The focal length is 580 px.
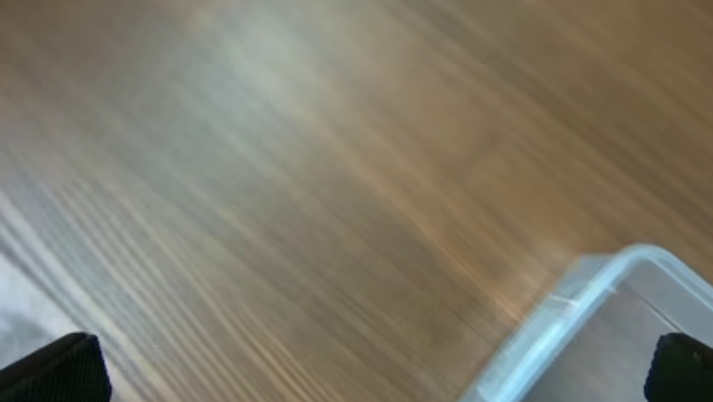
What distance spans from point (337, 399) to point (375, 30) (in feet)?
0.89

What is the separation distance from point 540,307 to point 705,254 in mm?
130

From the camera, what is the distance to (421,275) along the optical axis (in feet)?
1.38

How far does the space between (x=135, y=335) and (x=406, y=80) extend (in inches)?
10.60

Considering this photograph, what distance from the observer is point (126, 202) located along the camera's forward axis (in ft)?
1.41

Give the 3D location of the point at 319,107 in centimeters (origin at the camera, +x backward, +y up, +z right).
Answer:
(-42.7, 7.0, -2.7)

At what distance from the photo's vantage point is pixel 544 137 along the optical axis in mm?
421

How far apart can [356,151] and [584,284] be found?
0.19 m

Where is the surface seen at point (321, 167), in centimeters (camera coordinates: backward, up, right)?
(-42.5, 2.5, -2.6)

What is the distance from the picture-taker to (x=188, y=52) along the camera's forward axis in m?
0.43

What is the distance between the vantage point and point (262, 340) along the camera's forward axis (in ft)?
1.39

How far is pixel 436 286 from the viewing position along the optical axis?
420 millimetres

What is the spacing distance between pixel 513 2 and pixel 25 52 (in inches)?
14.66

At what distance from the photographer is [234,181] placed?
42.7cm

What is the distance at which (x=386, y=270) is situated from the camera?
421mm

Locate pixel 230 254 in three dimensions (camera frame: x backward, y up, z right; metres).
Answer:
(-0.425, -0.038, -0.090)

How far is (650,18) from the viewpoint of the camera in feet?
1.39

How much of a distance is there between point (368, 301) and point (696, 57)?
0.31 m
